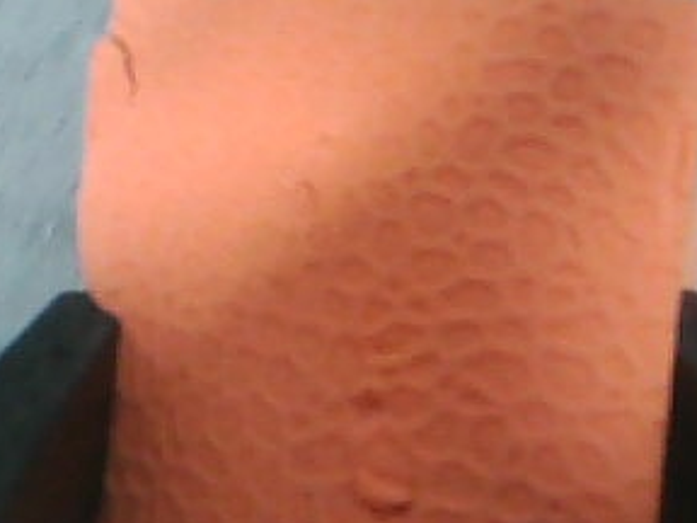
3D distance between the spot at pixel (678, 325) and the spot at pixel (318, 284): 3 cm
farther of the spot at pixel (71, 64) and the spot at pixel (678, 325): The spot at pixel (71, 64)
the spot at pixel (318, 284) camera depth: 10 cm
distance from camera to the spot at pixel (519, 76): 10 cm
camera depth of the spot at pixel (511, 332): 10 cm
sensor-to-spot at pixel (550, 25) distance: 10 cm
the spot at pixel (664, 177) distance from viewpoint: 10 cm
